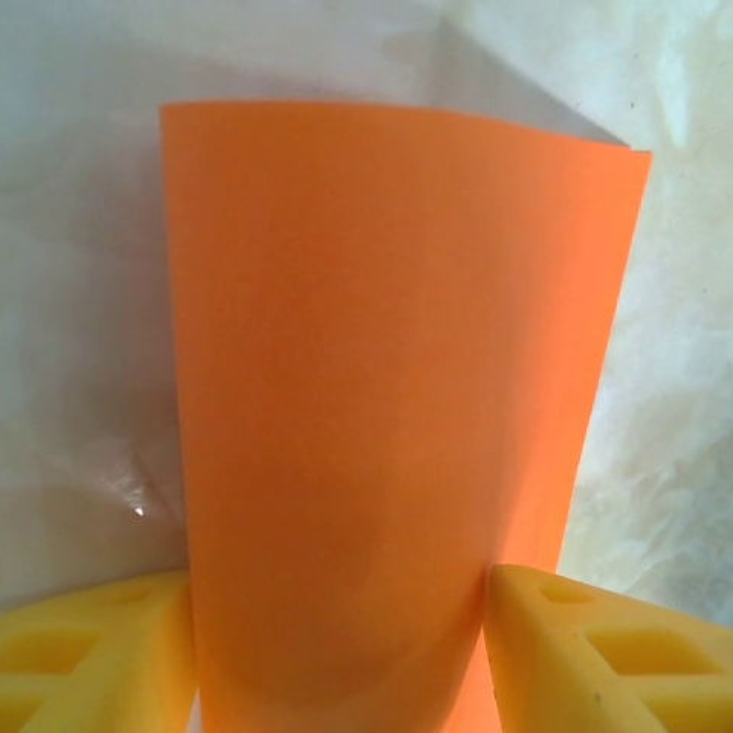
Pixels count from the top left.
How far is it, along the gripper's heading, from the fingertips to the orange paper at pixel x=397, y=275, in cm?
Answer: 0.6 cm or so.
